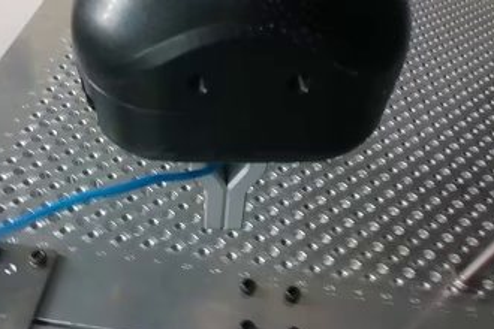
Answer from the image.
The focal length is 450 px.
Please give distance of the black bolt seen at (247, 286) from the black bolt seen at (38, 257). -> 14.1 centimeters
